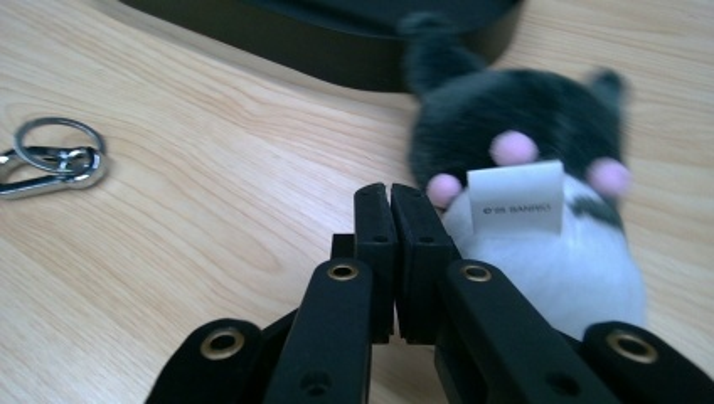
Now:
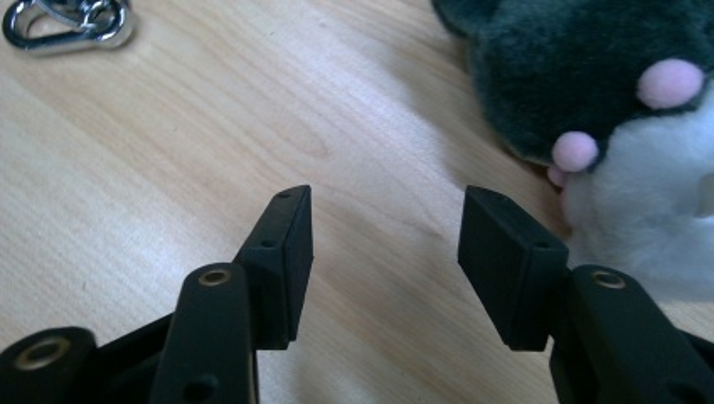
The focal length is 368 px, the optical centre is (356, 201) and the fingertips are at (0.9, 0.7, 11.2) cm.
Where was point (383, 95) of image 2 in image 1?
[330, 210]
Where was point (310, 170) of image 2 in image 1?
[263, 286]
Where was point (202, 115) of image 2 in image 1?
[161, 240]
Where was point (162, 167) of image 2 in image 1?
[115, 294]
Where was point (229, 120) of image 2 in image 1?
[187, 243]
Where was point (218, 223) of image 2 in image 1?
[165, 347]
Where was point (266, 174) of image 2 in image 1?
[220, 292]
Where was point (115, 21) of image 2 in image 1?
[90, 165]
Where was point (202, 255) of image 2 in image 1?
[145, 385]
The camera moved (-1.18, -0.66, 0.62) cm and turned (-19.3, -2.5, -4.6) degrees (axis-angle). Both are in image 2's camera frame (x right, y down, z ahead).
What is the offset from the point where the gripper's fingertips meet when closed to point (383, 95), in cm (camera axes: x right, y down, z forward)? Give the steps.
In image 1: (330, 210)
Lens distortion: small
Corrected for the turn = (330, 210) rotated by (19.3, 2.5, 4.6) degrees = (350, 81)
Disparity in x = 350 - 383 = -33 px
Pixels from centre = 350 - 356 = -6 px
Depth = (focal length * move right - pixels from centre * move ahead) / disparity = (368 * (-1.18) - (-6) * 0.62) / (-33) = (-434.24 - (-3.72)) / (-33) = -430.52 / (-33) = 13.0 cm
Right of the camera = (x - centre x) * depth / focal length = (383 - 356) * 13.0 / 368 = 1.0 cm
Down from the camera = (y - centre y) * depth / focal length = (95 - 201) * 13.0 / 368 = -3.7 cm
From the fingertips = (right, down, depth) - fingertips = (1.0, -3.7, 13.0) - (0.9, 0.7, 11.2) = (0.1, -4.4, 1.8) cm
Is that point where the fingertips would close? no
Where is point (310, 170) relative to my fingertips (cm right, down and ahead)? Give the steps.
In image 1: (263, 286)
Lens distortion: small
Corrected for the turn = (263, 286) rotated by (19.3, 2.5, 4.6) degrees = (280, 153)
Disparity in x = 280 - 310 = -30 px
Pixels from centre = 280 - 356 = -76 px
Depth = (focal length * move right - pixels from centre * move ahead) / disparity = (368 * (-1.18) - (-76) * 0.62) / (-30) = (-434.24 - (-47.12)) / (-30) = -387.12 / (-30) = 12.9 cm
Right of the camera = (x - centre x) * depth / focal length = (310 - 356) * 12.9 / 368 = -1.6 cm
Down from the camera = (y - centre y) * depth / focal length = (170 - 201) * 12.9 / 368 = -1.1 cm
From the fingertips = (right, down, depth) - fingertips = (-1.6, -1.1, 12.9) - (0.9, 0.7, 11.2) = (-2.5, -1.8, 1.7) cm
Is that point where the fingertips would close? no
